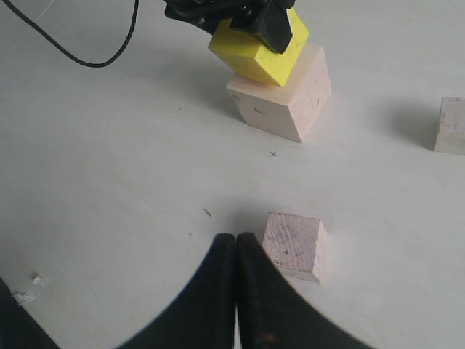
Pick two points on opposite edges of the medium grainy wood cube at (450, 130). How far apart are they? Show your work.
Real span ≈ 5.3 cm
Edges: (449, 152), (454, 97)
Span in the image = √((454 − 449)² + (152 − 97)²) = 55 px
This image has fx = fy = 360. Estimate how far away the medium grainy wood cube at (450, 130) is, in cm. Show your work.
Depth = focal length × real span / span in the image = 360 × 5.3 / 55 = 34.7 cm
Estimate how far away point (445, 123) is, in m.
0.336
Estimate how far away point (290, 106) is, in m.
0.365
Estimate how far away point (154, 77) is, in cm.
58.3
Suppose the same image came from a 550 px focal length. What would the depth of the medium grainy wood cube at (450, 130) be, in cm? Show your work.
Depth = focal length × real span / span in the image = 550 × 5.3 / 55 = 53.0 cm
